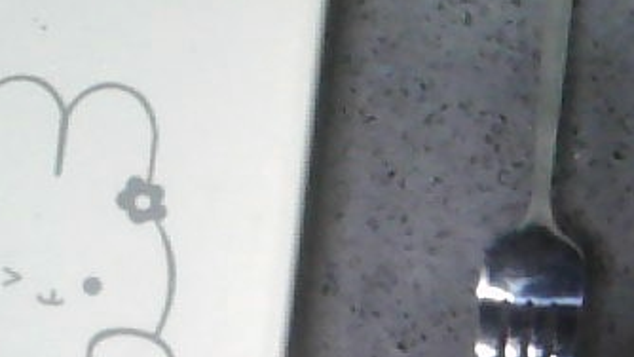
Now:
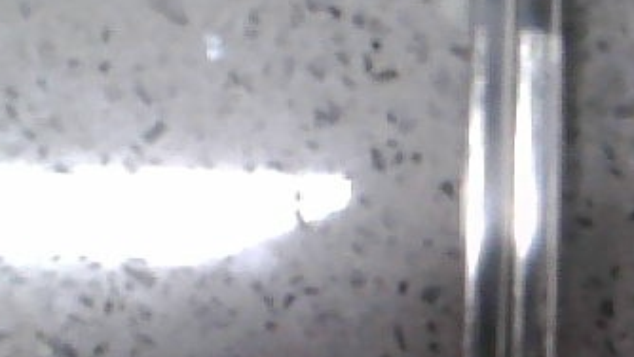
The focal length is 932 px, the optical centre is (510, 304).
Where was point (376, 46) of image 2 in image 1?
out of view
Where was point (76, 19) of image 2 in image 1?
out of view
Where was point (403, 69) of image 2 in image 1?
out of view
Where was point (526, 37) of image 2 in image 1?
out of view
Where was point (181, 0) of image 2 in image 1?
out of view
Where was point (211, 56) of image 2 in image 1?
out of view
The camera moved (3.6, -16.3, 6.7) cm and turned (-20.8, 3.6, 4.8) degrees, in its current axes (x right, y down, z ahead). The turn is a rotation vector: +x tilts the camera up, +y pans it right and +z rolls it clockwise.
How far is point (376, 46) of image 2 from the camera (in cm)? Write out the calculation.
In image 1: out of view, so can't triangulate
Depth: about 10.6 cm
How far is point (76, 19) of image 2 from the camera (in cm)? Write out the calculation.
In image 1: out of view, so can't triangulate
Depth: about 10.3 cm
